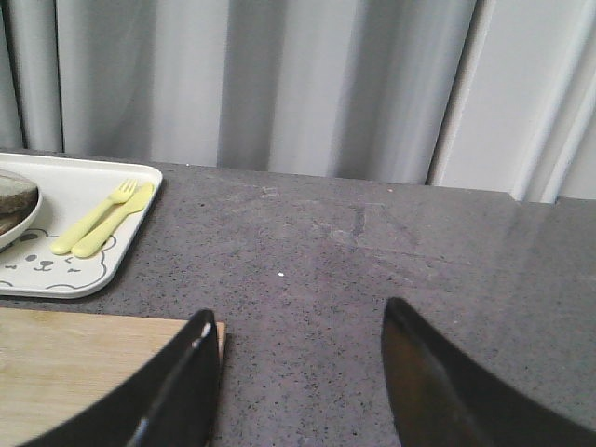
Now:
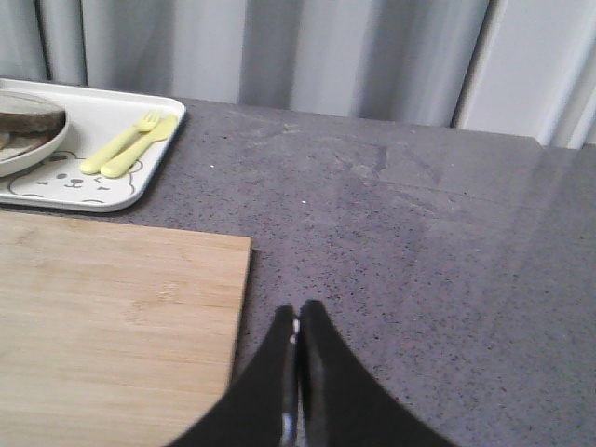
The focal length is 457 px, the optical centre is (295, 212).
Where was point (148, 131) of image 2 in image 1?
[123, 203]
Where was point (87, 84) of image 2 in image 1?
[63, 151]
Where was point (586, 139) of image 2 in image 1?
[559, 192]
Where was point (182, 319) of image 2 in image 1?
hidden
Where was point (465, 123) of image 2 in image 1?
[440, 179]
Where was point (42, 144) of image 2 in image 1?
[12, 226]
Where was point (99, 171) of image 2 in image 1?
[70, 251]
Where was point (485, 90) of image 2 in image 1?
[458, 149]
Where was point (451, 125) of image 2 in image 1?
[426, 181]
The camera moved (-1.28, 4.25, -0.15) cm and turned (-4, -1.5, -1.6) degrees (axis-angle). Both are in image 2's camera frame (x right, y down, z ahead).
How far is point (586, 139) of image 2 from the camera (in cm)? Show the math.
Same point in image 1: (559, 192)
Lens distortion: small
Without the rotation = (559, 192) rotated by (4, 1.5, 1.6) degrees = (578, 167)
Parallax in y = 167 - 139 = 28 px
Pixels from centre = 167 - 212 = -45 px
Depth = (focal length * move down - pixels from centre * move ahead) / parallax = (457 * 4.25 - (-45) * (-0.15)) / 28 = (1942.25 - 6.75) / 28 = 1935.5 / 28 = 69.1 cm
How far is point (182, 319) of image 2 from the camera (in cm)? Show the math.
Same point in image 1: hidden, so can't triangulate
Depth by eye: about 30.6 cm
